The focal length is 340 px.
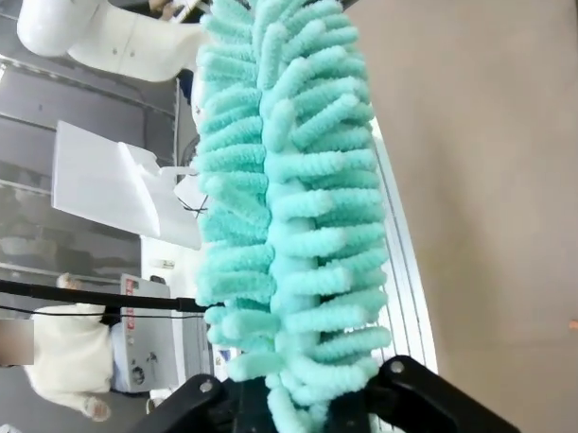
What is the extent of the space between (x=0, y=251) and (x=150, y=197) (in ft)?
7.002

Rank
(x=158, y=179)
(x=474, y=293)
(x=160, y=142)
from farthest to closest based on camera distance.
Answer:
(x=160, y=142) → (x=158, y=179) → (x=474, y=293)

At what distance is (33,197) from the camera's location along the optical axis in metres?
2.224

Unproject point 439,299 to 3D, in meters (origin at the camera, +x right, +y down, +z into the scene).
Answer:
(0.215, 0.117, 0.444)

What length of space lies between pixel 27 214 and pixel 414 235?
9.181ft

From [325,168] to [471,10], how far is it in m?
0.585

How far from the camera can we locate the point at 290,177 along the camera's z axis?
0.111 meters

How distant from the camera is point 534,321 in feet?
1.114

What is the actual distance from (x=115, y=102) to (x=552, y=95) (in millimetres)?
3648

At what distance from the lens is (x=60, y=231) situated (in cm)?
229.3

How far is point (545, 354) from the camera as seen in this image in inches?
12.48

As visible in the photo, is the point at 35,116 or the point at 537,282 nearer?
the point at 537,282

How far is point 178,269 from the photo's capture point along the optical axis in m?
1.034

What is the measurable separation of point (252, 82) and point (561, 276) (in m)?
0.428

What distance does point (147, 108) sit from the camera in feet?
11.058

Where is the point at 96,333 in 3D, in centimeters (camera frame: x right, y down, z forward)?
(-93.3, 56.2, 140.3)

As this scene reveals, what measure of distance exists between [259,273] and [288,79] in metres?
0.067

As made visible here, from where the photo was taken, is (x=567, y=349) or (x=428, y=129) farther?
(x=428, y=129)

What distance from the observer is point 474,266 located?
1.369 ft

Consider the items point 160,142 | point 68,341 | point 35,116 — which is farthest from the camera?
point 160,142

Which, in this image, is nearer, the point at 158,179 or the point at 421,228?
the point at 421,228

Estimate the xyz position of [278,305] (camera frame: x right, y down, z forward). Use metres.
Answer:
(-0.003, 0.029, 0.108)

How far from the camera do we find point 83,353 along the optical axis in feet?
4.309
